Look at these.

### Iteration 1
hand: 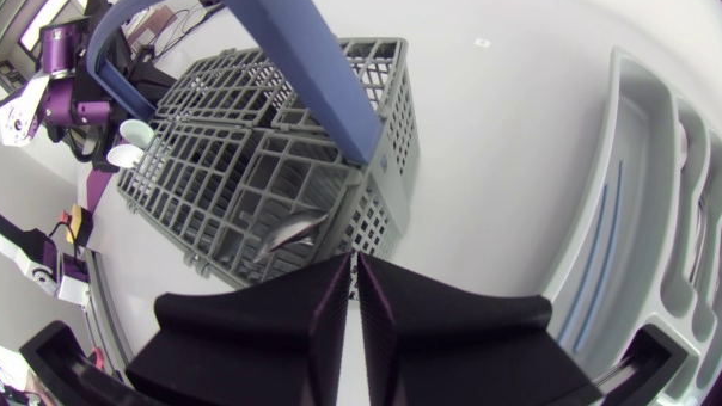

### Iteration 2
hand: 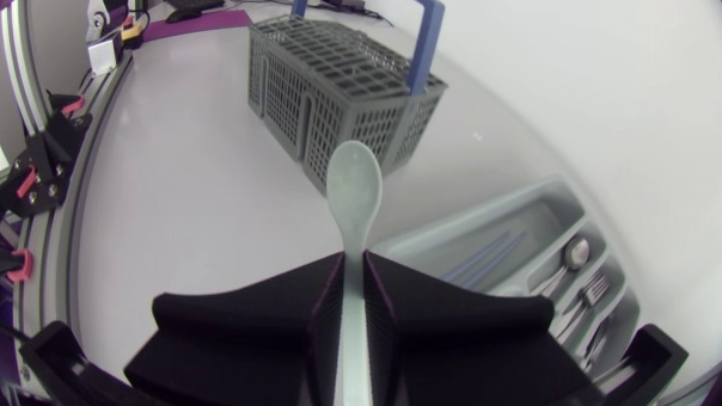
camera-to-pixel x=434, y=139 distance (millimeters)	416
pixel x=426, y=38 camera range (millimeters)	188
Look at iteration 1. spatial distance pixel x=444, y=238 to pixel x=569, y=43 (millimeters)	360
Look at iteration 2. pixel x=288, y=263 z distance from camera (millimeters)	230

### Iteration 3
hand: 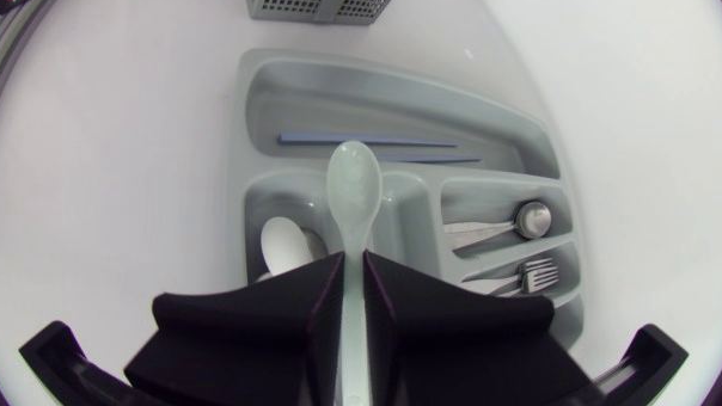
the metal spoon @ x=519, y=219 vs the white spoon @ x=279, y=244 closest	white spoon

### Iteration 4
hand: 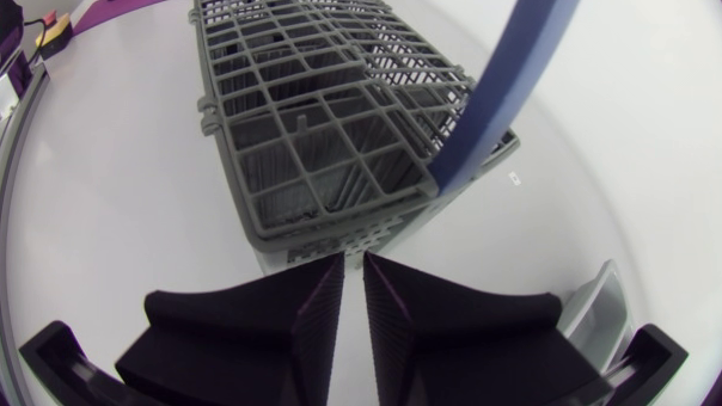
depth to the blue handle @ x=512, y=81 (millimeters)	60
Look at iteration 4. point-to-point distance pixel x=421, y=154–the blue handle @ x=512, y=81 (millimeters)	50

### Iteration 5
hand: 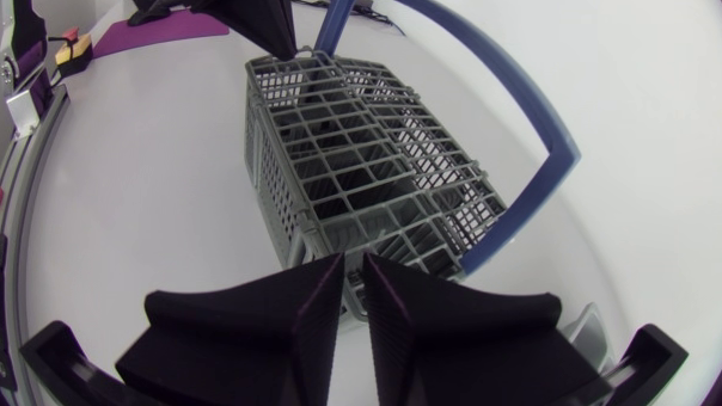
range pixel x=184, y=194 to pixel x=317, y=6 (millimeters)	808
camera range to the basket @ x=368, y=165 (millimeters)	164
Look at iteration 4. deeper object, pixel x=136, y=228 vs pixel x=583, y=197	pixel x=583, y=197
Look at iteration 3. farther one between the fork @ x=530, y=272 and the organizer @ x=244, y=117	fork
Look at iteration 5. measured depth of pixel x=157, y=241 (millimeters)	198
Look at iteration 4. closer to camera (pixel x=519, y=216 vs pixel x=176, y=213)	pixel x=176, y=213
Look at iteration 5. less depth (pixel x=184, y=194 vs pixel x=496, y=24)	pixel x=184, y=194
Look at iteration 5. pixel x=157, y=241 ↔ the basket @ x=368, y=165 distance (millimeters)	205
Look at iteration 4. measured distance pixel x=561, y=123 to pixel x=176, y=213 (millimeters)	638
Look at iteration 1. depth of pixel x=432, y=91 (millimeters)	288
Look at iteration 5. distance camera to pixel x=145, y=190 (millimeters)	219
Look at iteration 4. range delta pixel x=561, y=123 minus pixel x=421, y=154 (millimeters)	329
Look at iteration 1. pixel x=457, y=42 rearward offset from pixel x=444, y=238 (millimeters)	58
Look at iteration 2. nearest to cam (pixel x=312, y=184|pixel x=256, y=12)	pixel x=312, y=184
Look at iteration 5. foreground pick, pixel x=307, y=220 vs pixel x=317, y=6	pixel x=307, y=220
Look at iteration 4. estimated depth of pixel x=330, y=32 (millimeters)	128
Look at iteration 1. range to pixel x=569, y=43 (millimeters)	264
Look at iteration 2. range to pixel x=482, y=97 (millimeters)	622
